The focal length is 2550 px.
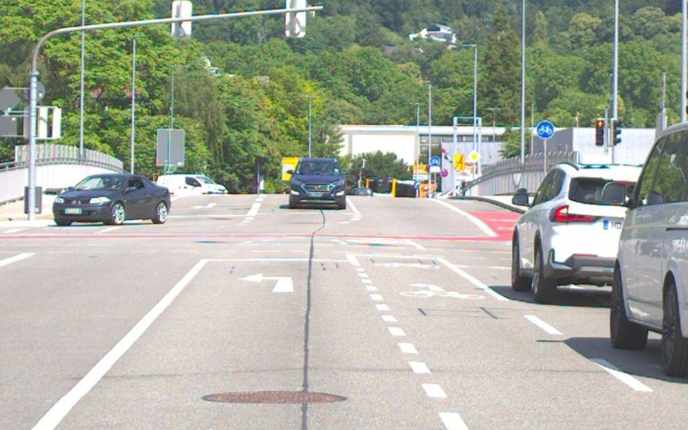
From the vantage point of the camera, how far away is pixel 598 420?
48.7 ft

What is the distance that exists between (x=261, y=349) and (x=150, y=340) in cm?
128

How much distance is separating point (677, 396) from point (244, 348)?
420 centimetres

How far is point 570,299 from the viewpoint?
2862 centimetres

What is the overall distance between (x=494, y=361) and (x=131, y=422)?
540 cm

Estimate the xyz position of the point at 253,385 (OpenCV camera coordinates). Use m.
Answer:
(-0.58, 1.10, 16.48)

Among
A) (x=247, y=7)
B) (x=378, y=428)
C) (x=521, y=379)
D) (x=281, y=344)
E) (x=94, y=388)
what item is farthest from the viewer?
(x=247, y=7)

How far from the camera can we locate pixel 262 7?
6933 cm

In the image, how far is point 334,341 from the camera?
2054 centimetres

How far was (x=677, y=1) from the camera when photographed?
4540cm

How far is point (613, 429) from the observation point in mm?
14445

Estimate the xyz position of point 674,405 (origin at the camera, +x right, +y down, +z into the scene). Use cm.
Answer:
(209, 120, 1613)

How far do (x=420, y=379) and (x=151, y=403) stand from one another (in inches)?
103

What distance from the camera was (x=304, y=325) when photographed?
2257 centimetres

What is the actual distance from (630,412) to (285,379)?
274cm

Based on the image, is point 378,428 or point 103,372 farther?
point 103,372

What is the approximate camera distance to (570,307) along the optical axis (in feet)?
89.2

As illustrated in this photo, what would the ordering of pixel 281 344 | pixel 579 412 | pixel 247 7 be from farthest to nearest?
pixel 247 7 > pixel 281 344 > pixel 579 412

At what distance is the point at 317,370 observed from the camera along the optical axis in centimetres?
1776

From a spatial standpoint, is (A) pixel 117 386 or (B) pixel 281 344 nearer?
(A) pixel 117 386

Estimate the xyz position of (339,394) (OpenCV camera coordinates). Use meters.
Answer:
(-0.03, 1.12, 15.97)

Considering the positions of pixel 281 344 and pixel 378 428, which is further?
pixel 281 344

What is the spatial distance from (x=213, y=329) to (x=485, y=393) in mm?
5830
